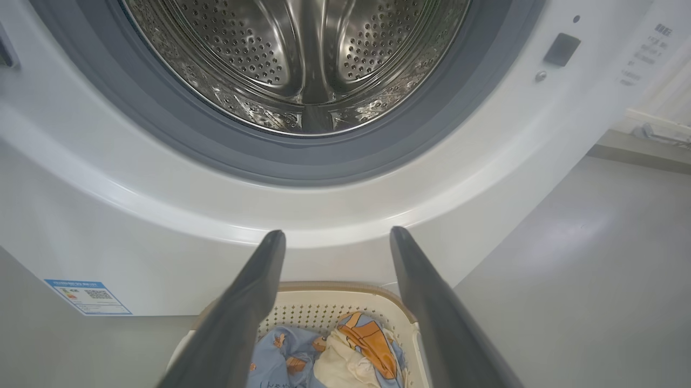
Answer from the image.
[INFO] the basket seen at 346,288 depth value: 0.366 meters.
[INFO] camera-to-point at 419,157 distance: 0.249 meters.
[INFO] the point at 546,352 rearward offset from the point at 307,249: 0.179 meters.
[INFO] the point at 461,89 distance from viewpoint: 0.212 meters.
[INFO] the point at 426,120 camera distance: 0.236 meters.
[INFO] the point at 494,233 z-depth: 0.334 meters.
